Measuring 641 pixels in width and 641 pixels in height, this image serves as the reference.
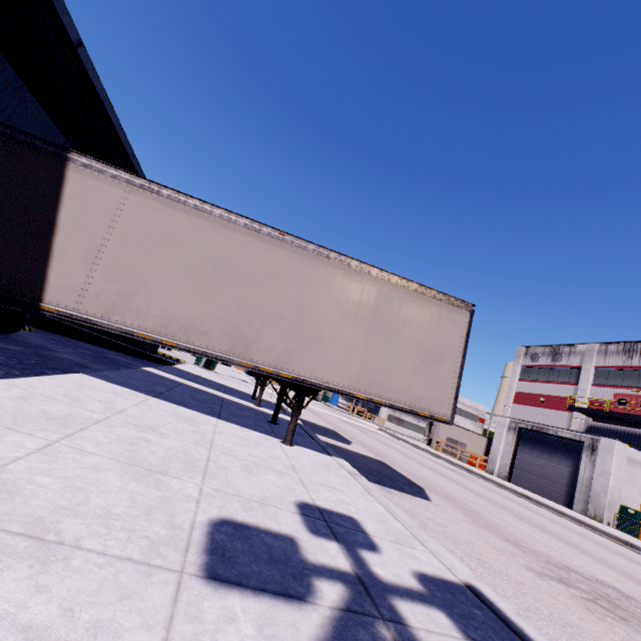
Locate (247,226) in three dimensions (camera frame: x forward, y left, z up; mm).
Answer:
(6379, 1445, 1864)

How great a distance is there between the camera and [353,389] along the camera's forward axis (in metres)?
6.57

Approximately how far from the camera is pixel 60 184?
5598 mm

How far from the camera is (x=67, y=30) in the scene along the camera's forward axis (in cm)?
546

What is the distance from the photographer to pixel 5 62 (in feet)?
35.7

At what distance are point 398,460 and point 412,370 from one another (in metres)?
8.38

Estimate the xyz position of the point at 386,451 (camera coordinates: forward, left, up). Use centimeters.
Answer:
(1558, -319, -635)

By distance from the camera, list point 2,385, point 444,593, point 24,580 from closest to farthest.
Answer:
point 24,580 < point 444,593 < point 2,385

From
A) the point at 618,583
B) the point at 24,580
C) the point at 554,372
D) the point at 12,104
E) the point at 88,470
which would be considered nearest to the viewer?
the point at 24,580

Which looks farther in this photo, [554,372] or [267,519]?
[554,372]

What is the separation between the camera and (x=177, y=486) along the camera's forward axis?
2.71 metres

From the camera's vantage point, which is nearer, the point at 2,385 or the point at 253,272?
the point at 2,385

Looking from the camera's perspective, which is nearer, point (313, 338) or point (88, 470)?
point (88, 470)

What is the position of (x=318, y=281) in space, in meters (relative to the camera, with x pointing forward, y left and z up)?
(6.65, 0.03, 0.80)

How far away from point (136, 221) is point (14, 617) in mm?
5945

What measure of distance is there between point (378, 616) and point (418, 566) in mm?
1187

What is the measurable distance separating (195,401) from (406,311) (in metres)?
5.16

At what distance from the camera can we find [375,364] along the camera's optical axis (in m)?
6.77

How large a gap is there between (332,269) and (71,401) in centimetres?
480

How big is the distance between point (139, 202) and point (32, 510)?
18.2ft

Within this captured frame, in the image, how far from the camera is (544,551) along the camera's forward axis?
272 inches

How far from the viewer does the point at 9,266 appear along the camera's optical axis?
526 centimetres

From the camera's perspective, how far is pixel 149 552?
1775 mm
